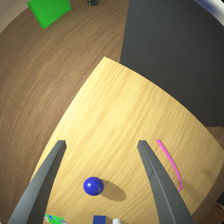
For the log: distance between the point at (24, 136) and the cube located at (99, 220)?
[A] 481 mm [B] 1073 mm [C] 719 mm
B
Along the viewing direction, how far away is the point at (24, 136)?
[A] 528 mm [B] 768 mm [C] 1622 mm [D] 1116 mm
B
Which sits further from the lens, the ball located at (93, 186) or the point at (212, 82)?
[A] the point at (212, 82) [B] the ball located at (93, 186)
A
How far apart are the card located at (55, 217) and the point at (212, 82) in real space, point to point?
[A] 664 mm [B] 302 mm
A
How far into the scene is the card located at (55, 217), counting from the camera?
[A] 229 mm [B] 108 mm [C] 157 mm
C
